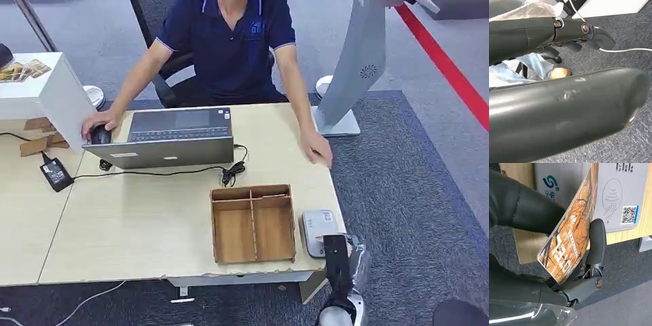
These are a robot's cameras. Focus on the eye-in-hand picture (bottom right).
Does the surface at (609, 171) appear closer to the camera than the surface at (625, 287) in this picture? Answer yes or no.
Yes.
Of the surface at (490, 237) and the surface at (616, 285), which one is farther from the camera?
The surface at (616, 285).
Work out how far the surface at (504, 243) is from the camera's viewpoint.
Roughly 90.9 cm.
Could you estimate how far the surface at (563, 202) is from the camera?
Roughly 13.2 cm.
How far away does the surface at (607, 215) sit from the point where this was shot?
Roughly 15.3 cm.
